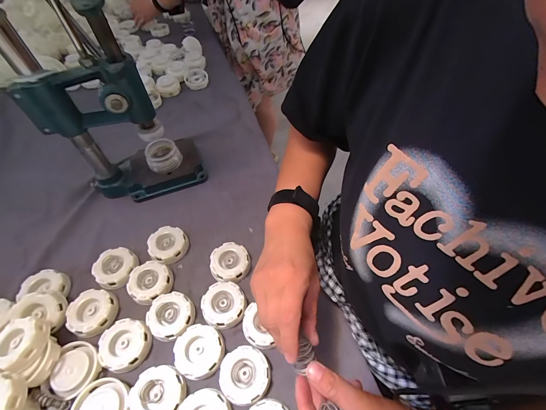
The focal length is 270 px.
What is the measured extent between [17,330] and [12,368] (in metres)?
0.045

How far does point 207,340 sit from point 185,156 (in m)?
0.350

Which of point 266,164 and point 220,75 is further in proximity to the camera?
point 220,75

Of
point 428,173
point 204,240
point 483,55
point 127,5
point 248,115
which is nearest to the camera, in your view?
point 483,55

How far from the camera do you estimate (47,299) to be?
1.230ft

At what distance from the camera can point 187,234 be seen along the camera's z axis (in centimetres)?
47.5

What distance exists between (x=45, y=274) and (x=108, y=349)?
16.7cm

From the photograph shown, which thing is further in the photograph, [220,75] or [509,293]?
[220,75]

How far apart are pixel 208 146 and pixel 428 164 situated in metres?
0.491

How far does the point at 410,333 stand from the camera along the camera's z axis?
0.735 feet

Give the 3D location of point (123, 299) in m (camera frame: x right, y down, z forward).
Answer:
(-0.228, 0.145, 0.414)

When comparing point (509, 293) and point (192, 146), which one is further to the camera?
point (192, 146)

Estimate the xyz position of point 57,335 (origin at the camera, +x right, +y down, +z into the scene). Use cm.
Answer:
(-29.4, 17.8, 36.9)

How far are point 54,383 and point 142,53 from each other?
0.830m

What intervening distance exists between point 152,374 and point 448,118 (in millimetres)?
409

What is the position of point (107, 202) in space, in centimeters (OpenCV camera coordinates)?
(-31.6, -0.5, 51.8)

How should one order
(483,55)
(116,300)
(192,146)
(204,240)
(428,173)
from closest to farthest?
(483,55), (428,173), (116,300), (204,240), (192,146)

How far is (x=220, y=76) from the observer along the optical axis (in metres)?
0.797

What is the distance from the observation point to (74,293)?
1.363 ft

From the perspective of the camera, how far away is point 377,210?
0.736ft

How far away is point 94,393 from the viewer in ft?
1.075

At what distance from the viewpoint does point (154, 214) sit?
1.640ft

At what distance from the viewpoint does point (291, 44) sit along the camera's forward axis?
0.936m
